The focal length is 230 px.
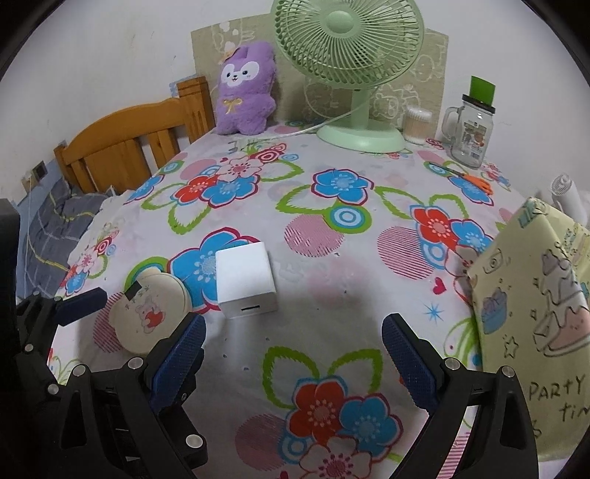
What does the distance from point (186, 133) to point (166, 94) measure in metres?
0.14

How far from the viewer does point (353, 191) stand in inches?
9.92

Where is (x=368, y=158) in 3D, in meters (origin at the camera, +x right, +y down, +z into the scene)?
(0.116, -0.144, 0.314)

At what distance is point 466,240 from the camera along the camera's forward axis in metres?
0.19

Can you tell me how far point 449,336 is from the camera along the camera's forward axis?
5.07 inches

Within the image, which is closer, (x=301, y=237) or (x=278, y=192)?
(x=301, y=237)

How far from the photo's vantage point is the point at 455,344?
0.12 meters

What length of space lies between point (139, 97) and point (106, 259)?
58.2 centimetres

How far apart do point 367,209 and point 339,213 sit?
0.03 meters

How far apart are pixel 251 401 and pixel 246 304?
0.205 feet

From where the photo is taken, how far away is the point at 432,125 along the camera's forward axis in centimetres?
39.7

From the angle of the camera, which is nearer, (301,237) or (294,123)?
(301,237)

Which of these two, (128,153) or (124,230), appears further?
(128,153)

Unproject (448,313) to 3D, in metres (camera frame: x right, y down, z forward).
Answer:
(0.120, 0.047, 0.141)

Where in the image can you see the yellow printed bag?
(535,295)

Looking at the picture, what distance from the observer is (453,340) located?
12.6 cm

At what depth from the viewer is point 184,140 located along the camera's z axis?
54.0cm

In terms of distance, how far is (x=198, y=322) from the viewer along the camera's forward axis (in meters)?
0.10
